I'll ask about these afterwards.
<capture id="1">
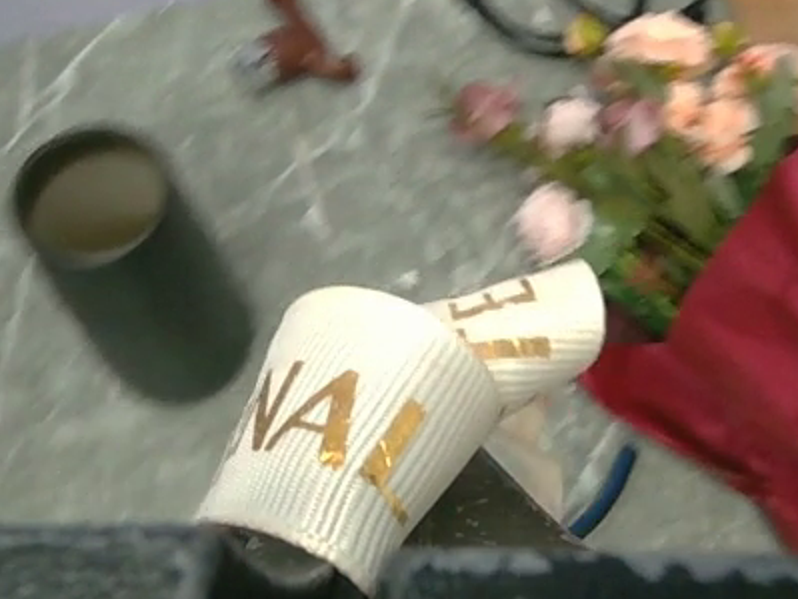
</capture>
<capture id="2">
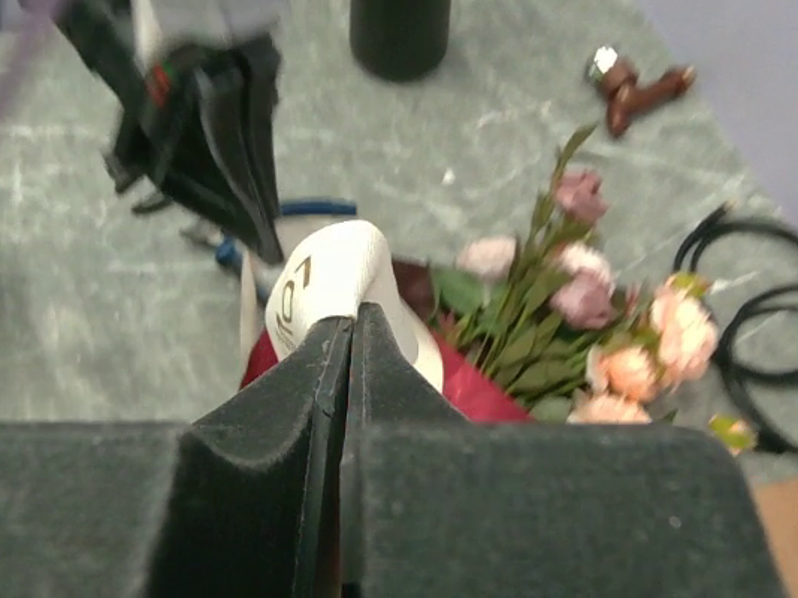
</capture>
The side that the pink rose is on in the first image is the right.
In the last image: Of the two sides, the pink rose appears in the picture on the right.
